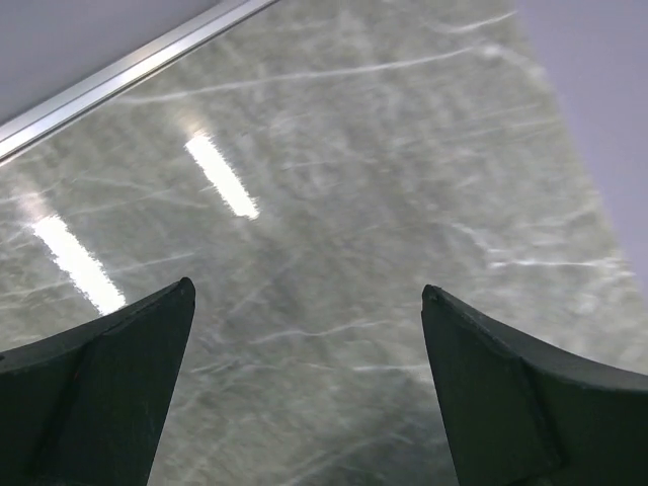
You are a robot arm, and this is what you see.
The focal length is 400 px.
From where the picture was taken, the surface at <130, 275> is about 0.31 m away.
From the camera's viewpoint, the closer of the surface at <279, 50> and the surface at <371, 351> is the surface at <279, 50>.
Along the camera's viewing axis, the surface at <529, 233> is 0.42 m out.
